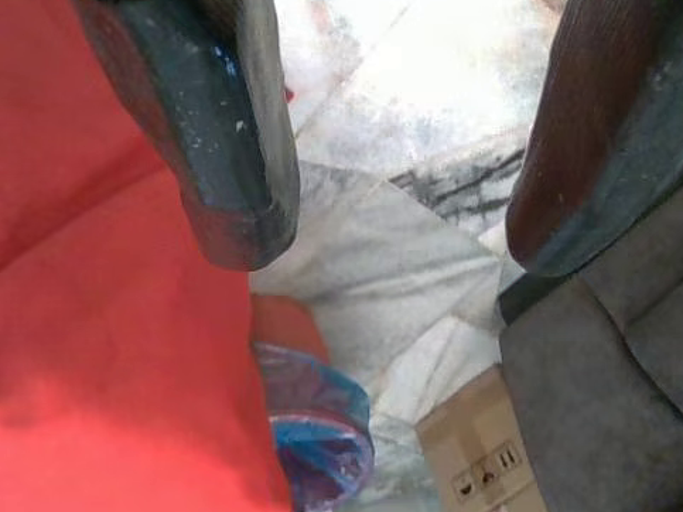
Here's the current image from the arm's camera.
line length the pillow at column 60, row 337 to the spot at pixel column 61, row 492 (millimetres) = 71
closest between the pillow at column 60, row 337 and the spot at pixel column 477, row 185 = pillow at column 60, row 337
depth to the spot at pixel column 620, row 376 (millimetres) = 739
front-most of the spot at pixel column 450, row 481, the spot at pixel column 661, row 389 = spot at pixel column 661, row 389
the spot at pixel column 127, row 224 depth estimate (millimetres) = 329
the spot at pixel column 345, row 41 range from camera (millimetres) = 660
